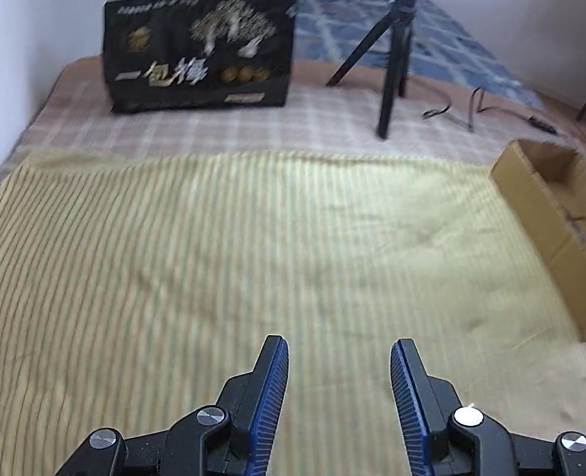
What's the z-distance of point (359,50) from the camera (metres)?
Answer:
About 0.455 metres
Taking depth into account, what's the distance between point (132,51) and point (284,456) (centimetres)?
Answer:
About 43.5 centimetres
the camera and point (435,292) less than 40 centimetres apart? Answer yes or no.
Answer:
Yes
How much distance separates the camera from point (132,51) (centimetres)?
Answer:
About 36.0 centimetres
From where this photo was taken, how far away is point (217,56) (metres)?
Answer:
About 0.393 metres
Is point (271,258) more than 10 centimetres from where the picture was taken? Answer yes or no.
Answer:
Yes
